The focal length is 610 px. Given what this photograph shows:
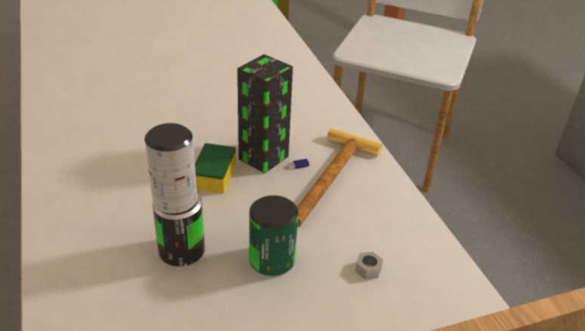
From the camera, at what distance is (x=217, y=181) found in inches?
43.10

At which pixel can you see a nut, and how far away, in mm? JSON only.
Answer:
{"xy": [368, 270], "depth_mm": 951}

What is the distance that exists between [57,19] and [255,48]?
0.551 metres

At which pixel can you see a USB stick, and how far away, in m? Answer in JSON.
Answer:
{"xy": [298, 164], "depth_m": 1.175}

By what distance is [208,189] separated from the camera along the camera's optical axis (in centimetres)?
111.0

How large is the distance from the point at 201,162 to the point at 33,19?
2.750ft

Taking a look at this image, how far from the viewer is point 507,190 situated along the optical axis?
7.489ft

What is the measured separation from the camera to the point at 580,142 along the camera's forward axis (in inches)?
91.75

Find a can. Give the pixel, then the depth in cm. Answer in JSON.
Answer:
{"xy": [171, 168], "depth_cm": 84.6}

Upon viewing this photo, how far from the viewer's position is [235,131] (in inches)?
50.01

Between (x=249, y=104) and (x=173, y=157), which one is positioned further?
(x=249, y=104)

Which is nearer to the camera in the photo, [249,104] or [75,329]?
[75,329]

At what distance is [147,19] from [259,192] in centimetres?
78.3

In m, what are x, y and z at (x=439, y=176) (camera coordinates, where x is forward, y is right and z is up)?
(2.333, 0.561, -0.042)

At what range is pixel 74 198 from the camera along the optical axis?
108.4 centimetres

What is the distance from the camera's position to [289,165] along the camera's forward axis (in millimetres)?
1174

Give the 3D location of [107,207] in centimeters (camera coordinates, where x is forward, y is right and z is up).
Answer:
(107.0, -32.2, -7.3)

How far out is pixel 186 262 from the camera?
95.9cm

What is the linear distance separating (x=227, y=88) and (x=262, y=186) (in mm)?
358

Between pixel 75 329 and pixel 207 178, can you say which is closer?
pixel 75 329
